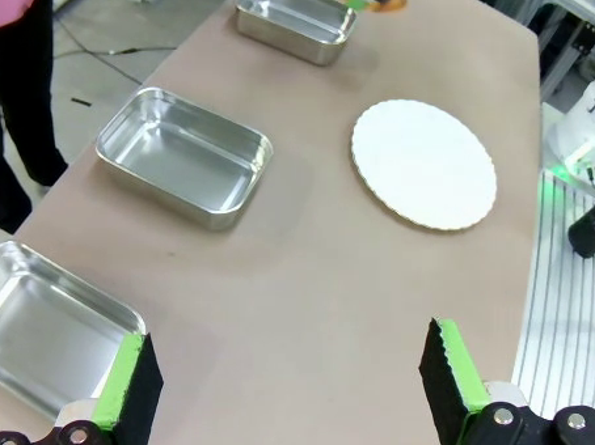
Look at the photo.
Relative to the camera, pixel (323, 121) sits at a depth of 0.66 m.
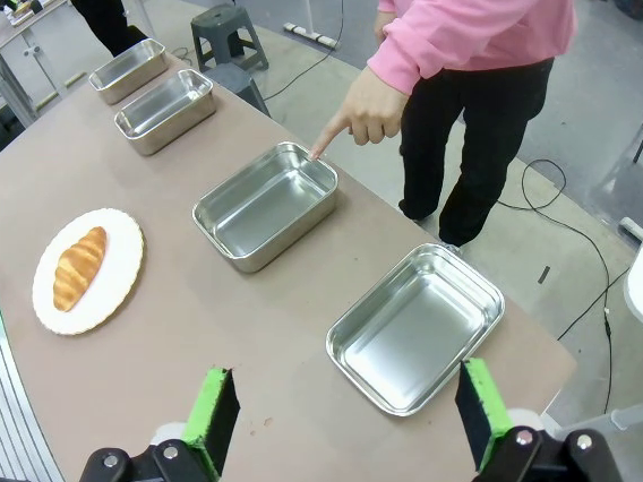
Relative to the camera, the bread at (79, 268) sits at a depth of 0.54 m.
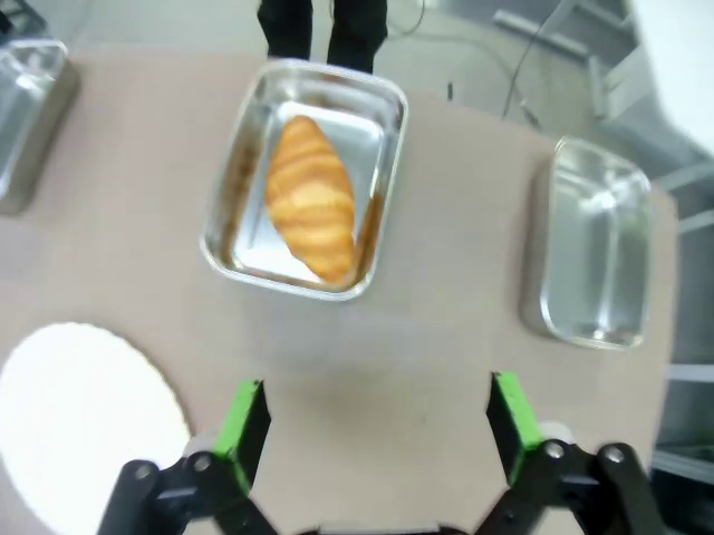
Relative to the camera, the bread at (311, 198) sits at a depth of 0.29 m.
